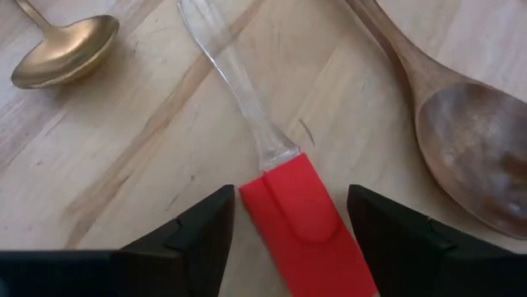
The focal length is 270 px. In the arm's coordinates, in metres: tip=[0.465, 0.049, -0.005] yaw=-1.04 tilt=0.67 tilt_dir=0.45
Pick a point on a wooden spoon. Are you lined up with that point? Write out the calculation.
Wooden spoon: pixel (461, 140)
Where the gripper would land if lowered straight down: (291, 195)
Gap right in the image: about 0.067 m
Gap up in the image: about 0.021 m
Image right, in the arm's axes = (cos(yaw), sin(yaw)) = (cos(-1.04), sin(-1.04)) = (0.506, -0.862)
Image up, in the arm's axes = (-sin(yaw), cos(yaw)) = (0.862, 0.506)
Move = gap right * image right + gap up * image up = 0.067 * (0.506, -0.862) + 0.021 * (0.862, 0.506) = (0.052, -0.047) m
Target = tip + move = (0.465, 0.049) + (0.052, -0.047) = (0.517, 0.002) m
Distance to move = sqrt(0.052^2 + (-0.047)^2) = 0.070 m
Lined up (within 0.02 m)? 0.070 >= 0.02, so no
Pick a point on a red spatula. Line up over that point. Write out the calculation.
Red spatula: pixel (309, 223)
Where the gripper would land if lowered straight down: (291, 195)
Gap right in the image: about 0.004 m
Gap up in the image: about -0.011 m
Image right, in the arm's axes = (cos(yaw), sin(yaw)) = (cos(-1.04), sin(-1.04)) = (0.506, -0.862)
Image up, in the arm's axes = (-sin(yaw), cos(yaw)) = (0.862, 0.506)
Move = gap right * image right + gap up * image up = 0.004 * (0.506, -0.862) + (-0.011) * (0.862, 0.506) = (-0.007, -0.009) m
Target = tip + move = (0.465, 0.049) + (-0.007, -0.009) = (0.458, 0.040) m
Distance to move = sqrt((-0.007)^2 + (-0.009)^2) = 0.011 m
Lined up before the move (within 0.02 m)? 0.011 < 0.02, so yes
